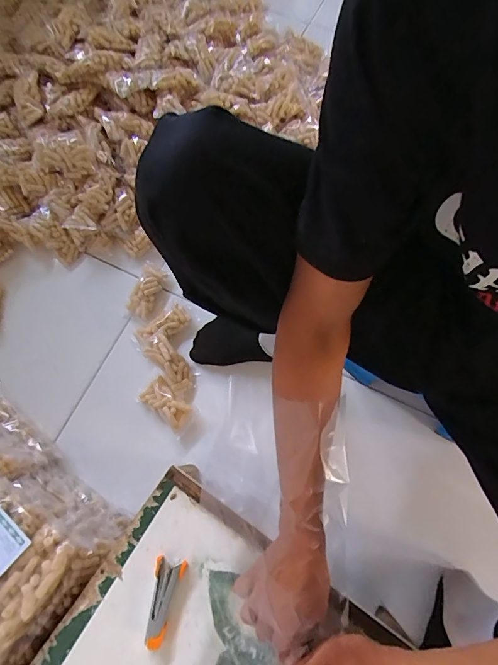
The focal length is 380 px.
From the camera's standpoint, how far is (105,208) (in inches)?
29.45

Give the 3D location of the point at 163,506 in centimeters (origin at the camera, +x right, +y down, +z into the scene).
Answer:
(-11.3, 23.1, 50.3)

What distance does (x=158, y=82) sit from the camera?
75.4 cm

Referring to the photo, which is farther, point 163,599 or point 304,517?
point 163,599

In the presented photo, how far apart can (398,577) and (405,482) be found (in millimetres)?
149

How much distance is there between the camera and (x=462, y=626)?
52.0 cm

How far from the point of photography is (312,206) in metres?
0.295

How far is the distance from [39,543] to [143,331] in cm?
37.0

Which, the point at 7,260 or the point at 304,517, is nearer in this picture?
the point at 304,517

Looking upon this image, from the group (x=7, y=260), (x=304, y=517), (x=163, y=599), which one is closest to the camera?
(x=304, y=517)

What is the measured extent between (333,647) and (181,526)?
21.7 centimetres

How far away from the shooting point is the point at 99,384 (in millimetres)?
752

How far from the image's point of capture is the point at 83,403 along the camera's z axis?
737 millimetres

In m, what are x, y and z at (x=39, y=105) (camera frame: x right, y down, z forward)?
(-0.426, -0.460, 0.769)

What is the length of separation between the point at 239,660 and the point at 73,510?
0.299 metres

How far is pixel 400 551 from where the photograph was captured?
0.631m

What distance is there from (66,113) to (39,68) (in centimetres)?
11.8

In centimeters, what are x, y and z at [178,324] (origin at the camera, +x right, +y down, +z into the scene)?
(-13.4, -1.5, 72.3)

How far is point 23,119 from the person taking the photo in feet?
2.481

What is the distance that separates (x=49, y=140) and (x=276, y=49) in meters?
0.562

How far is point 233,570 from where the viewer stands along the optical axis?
0.478 m

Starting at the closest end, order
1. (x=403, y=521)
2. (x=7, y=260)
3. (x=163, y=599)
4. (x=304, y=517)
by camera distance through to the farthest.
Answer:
(x=304, y=517) < (x=163, y=599) < (x=403, y=521) < (x=7, y=260)

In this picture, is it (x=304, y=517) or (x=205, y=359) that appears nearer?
(x=304, y=517)
